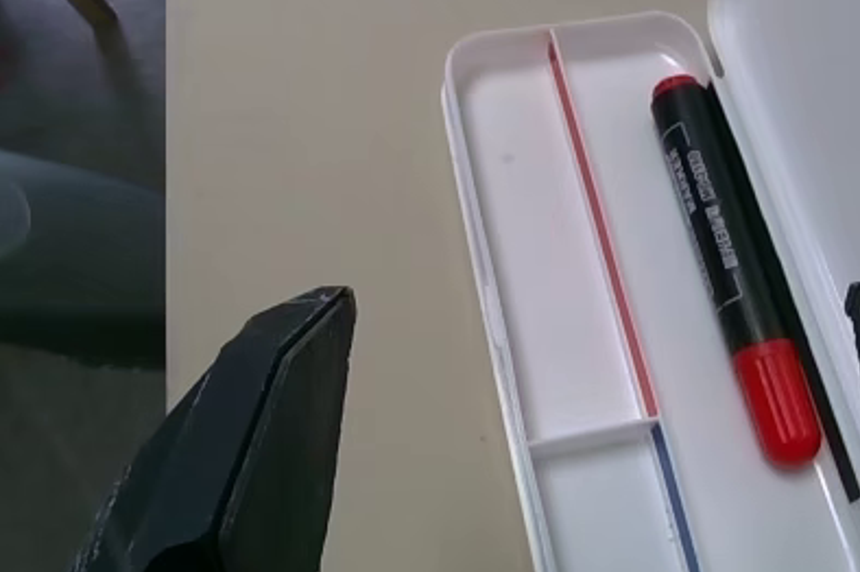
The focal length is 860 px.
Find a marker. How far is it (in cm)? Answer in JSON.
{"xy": [765, 361], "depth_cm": 22.8}
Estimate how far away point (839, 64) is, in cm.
23.5
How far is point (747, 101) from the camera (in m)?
0.26
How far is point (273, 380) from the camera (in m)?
0.09
